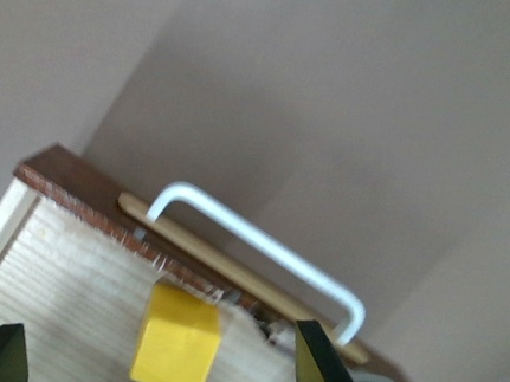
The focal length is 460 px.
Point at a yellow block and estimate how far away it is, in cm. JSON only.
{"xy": [179, 340], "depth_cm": 29.4}
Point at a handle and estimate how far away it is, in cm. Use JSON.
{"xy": [184, 192], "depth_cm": 29.4}
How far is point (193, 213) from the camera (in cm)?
44.5
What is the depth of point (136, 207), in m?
0.298
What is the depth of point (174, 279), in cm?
33.6
